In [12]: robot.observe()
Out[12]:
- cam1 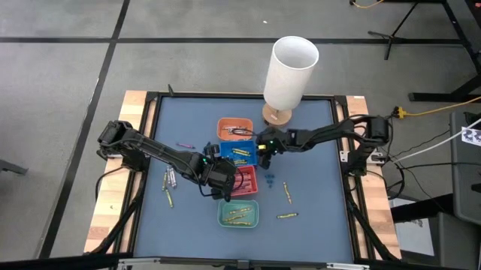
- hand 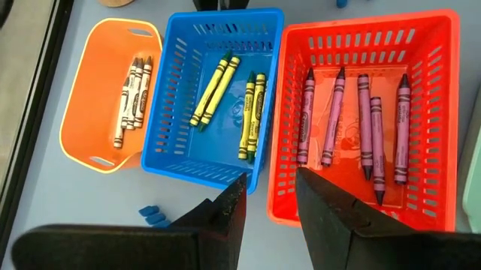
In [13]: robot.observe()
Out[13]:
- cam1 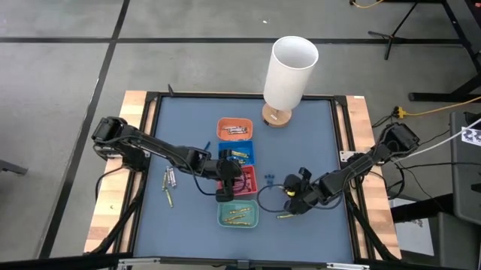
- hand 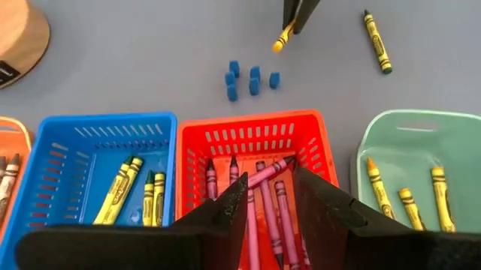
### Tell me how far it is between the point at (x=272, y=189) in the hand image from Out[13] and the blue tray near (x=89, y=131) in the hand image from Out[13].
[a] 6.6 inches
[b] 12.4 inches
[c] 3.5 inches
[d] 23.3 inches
a

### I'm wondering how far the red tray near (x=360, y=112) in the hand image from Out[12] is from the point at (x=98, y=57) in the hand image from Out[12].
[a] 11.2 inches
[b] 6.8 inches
a

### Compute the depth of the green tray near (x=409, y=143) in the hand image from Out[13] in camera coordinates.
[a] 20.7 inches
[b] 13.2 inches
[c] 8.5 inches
c

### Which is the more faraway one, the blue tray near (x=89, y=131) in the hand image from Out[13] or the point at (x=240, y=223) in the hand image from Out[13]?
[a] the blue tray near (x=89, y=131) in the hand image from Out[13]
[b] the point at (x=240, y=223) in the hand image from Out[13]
a

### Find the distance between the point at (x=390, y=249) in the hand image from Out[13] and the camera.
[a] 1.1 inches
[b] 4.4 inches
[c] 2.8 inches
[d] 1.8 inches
d

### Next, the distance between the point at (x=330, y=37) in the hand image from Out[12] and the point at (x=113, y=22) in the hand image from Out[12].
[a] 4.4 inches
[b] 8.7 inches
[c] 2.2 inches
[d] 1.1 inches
b

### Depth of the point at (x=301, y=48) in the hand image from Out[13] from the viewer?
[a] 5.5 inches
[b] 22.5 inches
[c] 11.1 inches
c

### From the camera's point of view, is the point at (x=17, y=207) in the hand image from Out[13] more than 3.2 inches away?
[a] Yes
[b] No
a

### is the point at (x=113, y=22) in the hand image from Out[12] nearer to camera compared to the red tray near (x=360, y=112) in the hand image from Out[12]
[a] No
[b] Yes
a

